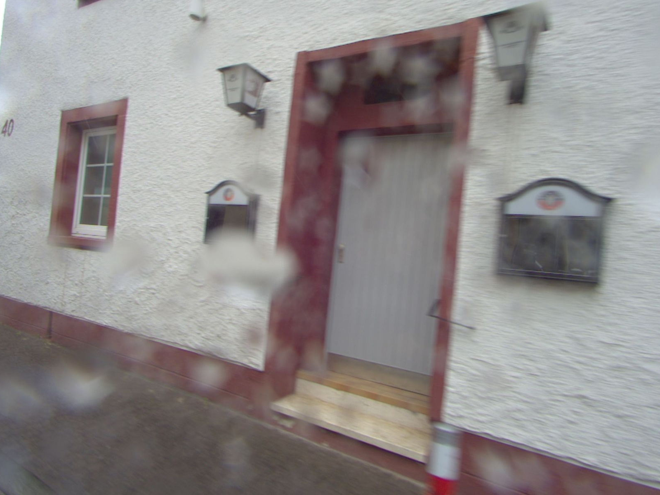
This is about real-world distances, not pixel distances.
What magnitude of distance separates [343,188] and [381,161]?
39 cm

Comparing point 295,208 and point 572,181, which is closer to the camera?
point 572,181

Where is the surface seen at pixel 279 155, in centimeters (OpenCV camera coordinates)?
(-40, -71, 329)

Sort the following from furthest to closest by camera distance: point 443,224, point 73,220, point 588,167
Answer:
point 73,220, point 443,224, point 588,167

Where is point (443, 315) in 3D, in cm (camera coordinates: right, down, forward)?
(72, 41, 258)

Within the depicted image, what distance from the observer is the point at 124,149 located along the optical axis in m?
4.34

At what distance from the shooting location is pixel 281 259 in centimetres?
322

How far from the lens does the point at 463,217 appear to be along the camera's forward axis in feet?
8.38

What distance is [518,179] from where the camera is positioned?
2427 mm

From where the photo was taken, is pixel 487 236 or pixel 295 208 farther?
pixel 295 208

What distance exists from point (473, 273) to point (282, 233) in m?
1.49

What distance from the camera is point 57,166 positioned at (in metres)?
5.08

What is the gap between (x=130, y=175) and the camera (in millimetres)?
4273

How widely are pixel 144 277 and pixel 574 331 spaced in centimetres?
366

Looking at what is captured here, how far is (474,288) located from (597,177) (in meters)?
0.87

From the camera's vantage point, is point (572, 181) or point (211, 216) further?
point (211, 216)

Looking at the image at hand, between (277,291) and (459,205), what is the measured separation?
1501 mm

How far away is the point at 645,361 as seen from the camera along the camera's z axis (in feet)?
6.65

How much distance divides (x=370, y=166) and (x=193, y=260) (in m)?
1.78

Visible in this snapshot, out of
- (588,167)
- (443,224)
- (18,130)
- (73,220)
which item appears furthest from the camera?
(18,130)

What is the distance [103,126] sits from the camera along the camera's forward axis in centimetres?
483

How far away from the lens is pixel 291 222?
3.23 meters

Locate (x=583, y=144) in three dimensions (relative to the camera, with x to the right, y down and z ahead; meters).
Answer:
(1.37, -0.53, 2.22)
